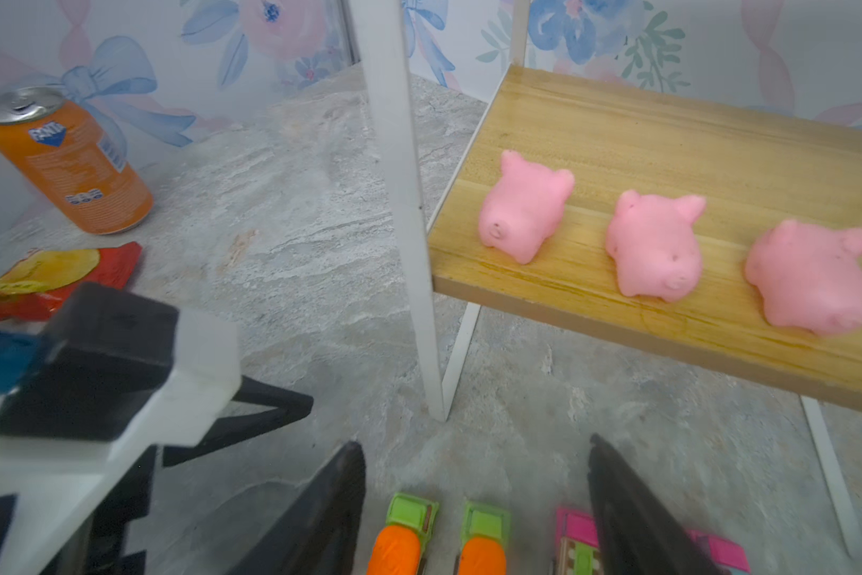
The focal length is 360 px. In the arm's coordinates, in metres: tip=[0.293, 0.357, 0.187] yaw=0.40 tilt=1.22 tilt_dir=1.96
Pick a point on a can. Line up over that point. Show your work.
Can: pixel (95, 192)
Spot straight below the gripper: (460, 542)
Offset right in the picture: about -0.338 m
Offset up in the picture: about 0.235 m
Picture right, in the arm's axes = (cos(yaw), sin(yaw)) = (cos(0.40), sin(0.40)) = (0.921, 0.389)
Picture up, in the arm's axes = (-sin(yaw), cos(yaw)) = (-0.389, 0.921)
Move = offset right * picture right + offset up * picture up = -0.338 * (0.921, 0.389) + 0.235 * (-0.389, 0.921) = (-0.403, 0.085) m
Target = tip + move = (0.293, 0.357) + (-0.403, 0.085) = (-0.110, 0.442) m
Length of the move = sqrt((-0.403)^2 + 0.085^2) = 0.412 m
Lined up before the move (within 0.02 m)? 0.412 >= 0.02, so no
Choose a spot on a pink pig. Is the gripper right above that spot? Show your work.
Pink pig: pixel (654, 252)
Spot straight below the gripper: (460, 542)
Offset right in the picture: about 0.063 m
Offset up in the picture: about 0.058 m
Picture right, in the arm's axes = (cos(yaw), sin(yaw)) = (cos(0.40), sin(0.40)) = (0.921, 0.389)
Picture up, in the arm's axes = (-sin(yaw), cos(yaw)) = (-0.389, 0.921)
Move = offset right * picture right + offset up * picture up = 0.063 * (0.921, 0.389) + 0.058 * (-0.389, 0.921) = (0.035, 0.078) m
Target = tip + move = (0.293, 0.357) + (0.035, 0.078) = (0.328, 0.435) m
Length of the move = sqrt(0.035^2 + 0.078^2) = 0.085 m
Lined up (within 0.02 m)? 0.085 >= 0.02, so no
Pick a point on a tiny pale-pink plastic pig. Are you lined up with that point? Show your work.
Tiny pale-pink plastic pig: pixel (523, 206)
Spot straight below the gripper: (460, 542)
Offset right in the picture: about 0.018 m
Offset up in the picture: about 0.079 m
Picture right, in the arm's axes = (cos(yaw), sin(yaw)) = (cos(0.40), sin(0.40)) = (0.921, 0.389)
Picture up, in the arm's axes = (-sin(yaw), cos(yaw)) = (-0.389, 0.921)
Move = offset right * picture right + offset up * picture up = 0.018 * (0.921, 0.389) + 0.079 * (-0.389, 0.921) = (-0.014, 0.080) m
Target = tip + move = (0.293, 0.357) + (-0.014, 0.080) = (0.279, 0.437) m
Length of the move = sqrt((-0.014)^2 + 0.080^2) = 0.081 m
Lined up (within 0.02 m)? 0.081 >= 0.02, so no
